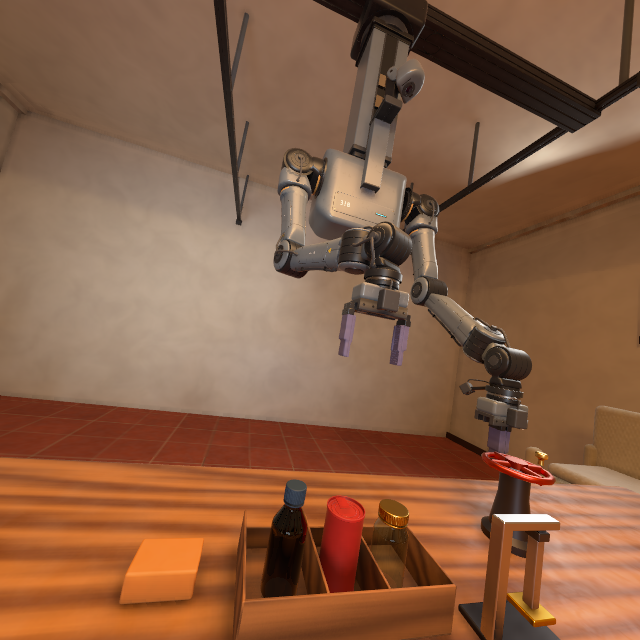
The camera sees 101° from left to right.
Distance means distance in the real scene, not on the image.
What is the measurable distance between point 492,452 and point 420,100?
7.997 ft

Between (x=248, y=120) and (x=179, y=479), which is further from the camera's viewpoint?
(x=248, y=120)

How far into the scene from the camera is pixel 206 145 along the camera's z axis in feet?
9.478

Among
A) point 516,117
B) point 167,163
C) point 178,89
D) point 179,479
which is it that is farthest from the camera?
point 167,163

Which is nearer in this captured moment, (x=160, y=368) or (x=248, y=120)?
(x=248, y=120)

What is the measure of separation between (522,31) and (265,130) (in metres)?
1.982

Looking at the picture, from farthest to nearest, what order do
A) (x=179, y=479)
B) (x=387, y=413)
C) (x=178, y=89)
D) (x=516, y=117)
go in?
(x=387, y=413), (x=178, y=89), (x=516, y=117), (x=179, y=479)

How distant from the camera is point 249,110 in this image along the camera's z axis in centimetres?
233.5

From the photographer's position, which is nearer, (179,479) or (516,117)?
(179,479)

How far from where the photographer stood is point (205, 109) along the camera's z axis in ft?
7.898

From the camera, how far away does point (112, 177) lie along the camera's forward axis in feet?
9.865

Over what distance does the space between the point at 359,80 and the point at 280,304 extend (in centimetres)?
262.0

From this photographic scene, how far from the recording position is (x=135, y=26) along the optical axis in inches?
71.30

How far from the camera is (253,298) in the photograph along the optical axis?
3.356 metres

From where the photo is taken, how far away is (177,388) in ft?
10.118

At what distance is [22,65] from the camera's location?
2280 mm

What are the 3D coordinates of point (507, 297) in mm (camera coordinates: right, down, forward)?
(2520, -302, 3525)

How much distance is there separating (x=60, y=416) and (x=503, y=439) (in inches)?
134.47

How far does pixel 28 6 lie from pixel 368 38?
2575mm

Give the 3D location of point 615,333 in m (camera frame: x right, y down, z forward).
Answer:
(2.724, 0.124, 2.418)

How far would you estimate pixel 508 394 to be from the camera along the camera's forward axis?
0.555 meters

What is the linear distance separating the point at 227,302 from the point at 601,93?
361.1 centimetres

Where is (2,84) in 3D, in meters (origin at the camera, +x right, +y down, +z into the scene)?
(-3.064, -2.273, 2.531)
